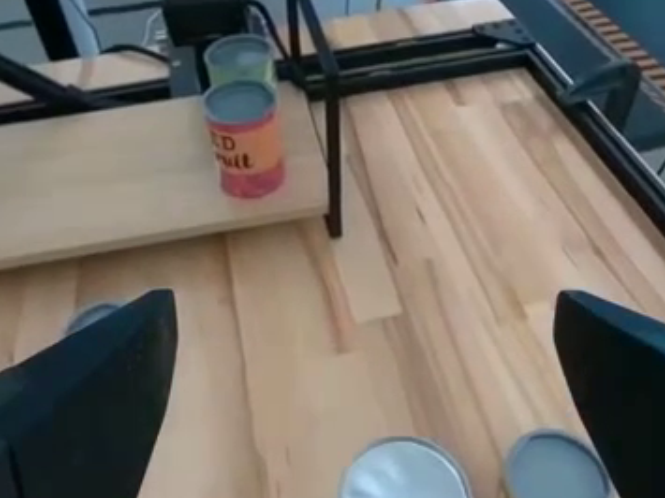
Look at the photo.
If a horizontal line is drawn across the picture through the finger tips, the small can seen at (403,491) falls below it.
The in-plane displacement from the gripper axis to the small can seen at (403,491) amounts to 3.5 cm to the right and 19.3 cm down.
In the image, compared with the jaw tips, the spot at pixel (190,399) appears lower.
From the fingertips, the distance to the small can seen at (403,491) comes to 24.7 cm.
